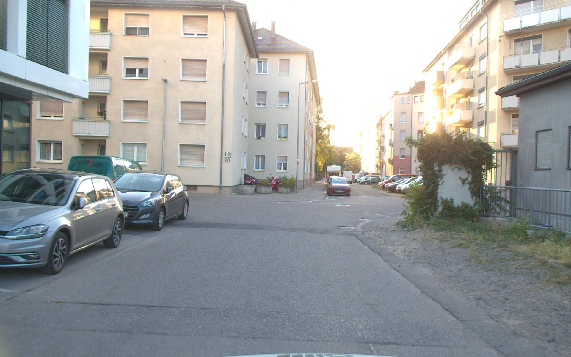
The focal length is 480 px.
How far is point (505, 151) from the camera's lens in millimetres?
14709

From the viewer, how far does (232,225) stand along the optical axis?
47.5ft

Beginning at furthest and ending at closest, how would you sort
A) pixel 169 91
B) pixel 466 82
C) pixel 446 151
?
pixel 466 82 > pixel 169 91 > pixel 446 151

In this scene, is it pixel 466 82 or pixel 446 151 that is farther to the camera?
pixel 466 82

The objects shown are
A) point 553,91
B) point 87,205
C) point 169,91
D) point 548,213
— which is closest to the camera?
point 87,205

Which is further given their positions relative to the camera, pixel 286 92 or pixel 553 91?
pixel 286 92

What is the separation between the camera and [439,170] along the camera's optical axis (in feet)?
47.4

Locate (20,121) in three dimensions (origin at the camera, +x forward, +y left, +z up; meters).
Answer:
(48.85, 27.46, 5.28)

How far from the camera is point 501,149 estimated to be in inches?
577

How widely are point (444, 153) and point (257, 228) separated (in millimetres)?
5907

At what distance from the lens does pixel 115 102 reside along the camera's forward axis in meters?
32.3

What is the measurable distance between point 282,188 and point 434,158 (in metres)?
23.4

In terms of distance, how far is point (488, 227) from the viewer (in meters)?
11.9

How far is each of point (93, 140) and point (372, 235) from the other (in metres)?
25.7

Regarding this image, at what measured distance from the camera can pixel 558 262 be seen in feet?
24.6

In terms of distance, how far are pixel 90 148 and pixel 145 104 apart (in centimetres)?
514

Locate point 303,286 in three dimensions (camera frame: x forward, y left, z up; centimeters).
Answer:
(709, -19, -156)

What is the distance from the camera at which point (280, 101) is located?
161 ft

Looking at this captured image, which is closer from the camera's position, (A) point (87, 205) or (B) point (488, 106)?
(A) point (87, 205)

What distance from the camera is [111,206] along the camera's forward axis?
30.5 ft

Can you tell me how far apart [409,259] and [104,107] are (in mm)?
29408

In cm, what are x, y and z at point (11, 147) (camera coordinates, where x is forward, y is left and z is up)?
(4711, 2736, 260)

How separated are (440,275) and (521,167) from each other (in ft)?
25.7
